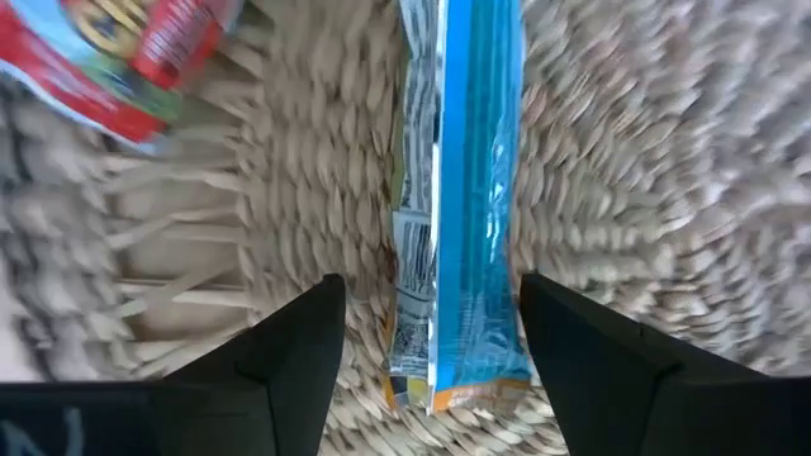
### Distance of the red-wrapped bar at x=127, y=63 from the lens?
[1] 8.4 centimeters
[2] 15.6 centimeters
1

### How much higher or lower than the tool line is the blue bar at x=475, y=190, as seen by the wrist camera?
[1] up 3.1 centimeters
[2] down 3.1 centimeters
1

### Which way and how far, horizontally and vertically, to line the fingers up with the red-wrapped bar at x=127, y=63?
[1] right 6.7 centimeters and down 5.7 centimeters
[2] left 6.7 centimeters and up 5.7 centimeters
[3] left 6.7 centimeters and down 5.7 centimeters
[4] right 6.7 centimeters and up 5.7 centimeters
2

